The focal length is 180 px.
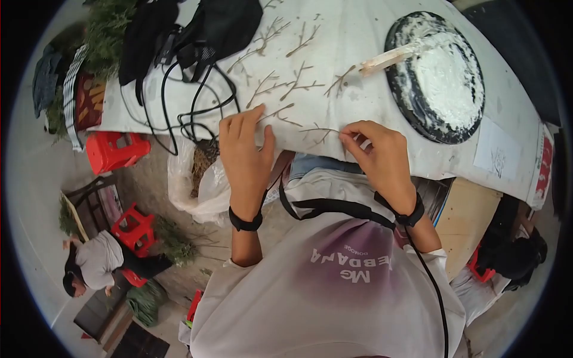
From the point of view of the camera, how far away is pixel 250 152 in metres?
0.259

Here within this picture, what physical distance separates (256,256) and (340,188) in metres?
0.242

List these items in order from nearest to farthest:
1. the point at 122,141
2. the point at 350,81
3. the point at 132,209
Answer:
the point at 350,81
the point at 122,141
the point at 132,209

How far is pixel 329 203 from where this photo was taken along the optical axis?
1.325 ft

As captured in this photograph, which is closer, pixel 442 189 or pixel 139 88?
pixel 139 88

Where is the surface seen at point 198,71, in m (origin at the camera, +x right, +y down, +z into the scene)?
(-0.173, -0.205, 0.290)

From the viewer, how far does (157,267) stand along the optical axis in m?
1.593

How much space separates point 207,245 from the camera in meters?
1.484

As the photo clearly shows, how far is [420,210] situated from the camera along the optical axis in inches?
9.28

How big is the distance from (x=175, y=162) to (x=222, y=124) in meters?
0.518

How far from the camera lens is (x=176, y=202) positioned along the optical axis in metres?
0.687

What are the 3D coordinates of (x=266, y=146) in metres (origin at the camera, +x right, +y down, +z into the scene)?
(-0.033, -0.047, 0.299)

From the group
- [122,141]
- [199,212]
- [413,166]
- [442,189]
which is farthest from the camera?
[122,141]

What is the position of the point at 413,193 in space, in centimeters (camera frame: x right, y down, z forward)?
(20.0, 2.9, 23.9)

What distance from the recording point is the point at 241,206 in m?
0.291

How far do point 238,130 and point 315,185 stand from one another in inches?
9.13

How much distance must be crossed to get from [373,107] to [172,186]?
77.7 centimetres

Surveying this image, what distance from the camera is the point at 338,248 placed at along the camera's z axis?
27.3 cm

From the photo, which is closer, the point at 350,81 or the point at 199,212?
the point at 350,81

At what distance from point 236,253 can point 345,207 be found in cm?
25.0

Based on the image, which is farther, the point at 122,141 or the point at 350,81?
the point at 122,141

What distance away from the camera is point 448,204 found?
1.831 ft

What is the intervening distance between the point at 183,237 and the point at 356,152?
1816 mm
